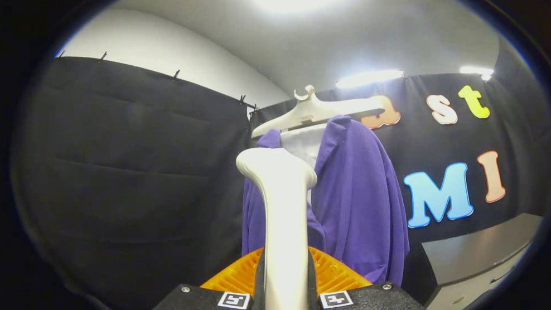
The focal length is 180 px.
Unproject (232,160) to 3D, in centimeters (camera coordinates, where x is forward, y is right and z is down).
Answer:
(114.1, -27.1, 4.0)

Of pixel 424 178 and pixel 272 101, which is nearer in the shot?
pixel 424 178

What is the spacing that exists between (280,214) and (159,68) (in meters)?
1.792

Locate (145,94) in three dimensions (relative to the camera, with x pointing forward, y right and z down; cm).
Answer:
(80.2, -74.6, -41.5)

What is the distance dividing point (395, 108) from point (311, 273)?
44.15 inches

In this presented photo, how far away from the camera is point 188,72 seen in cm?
151.7

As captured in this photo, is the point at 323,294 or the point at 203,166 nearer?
the point at 323,294

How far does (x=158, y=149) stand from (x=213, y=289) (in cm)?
91.4

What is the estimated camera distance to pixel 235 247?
32.24 inches

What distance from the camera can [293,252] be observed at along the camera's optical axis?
0.100 m

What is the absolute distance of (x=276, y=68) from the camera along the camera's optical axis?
272.6 centimetres

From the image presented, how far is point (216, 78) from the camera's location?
6.141ft

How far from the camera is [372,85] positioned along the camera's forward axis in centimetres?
102.2

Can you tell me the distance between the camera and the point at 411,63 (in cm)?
199.5

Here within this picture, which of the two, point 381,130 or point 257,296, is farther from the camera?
point 381,130

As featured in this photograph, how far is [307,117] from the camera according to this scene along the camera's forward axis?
47.8 cm

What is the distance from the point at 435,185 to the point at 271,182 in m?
0.899

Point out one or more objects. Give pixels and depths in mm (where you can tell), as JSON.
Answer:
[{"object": "purple garment", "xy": [363, 206], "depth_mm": 303}, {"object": "white hanger", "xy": [318, 112]}, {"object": "garment steamer", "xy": [282, 228], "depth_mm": 115}]
